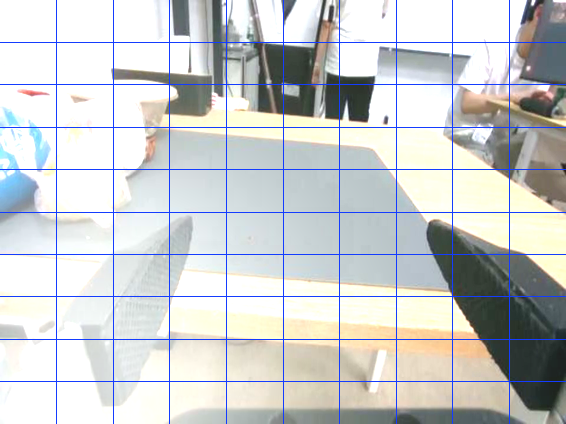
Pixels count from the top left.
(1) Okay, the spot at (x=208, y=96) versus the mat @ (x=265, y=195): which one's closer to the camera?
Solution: the mat @ (x=265, y=195)
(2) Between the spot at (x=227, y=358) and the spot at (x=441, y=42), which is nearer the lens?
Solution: the spot at (x=227, y=358)
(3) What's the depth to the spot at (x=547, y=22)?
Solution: 106.6 centimetres
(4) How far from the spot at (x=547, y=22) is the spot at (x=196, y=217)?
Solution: 142.0 centimetres
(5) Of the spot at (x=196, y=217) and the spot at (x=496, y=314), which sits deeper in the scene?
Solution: the spot at (x=196, y=217)
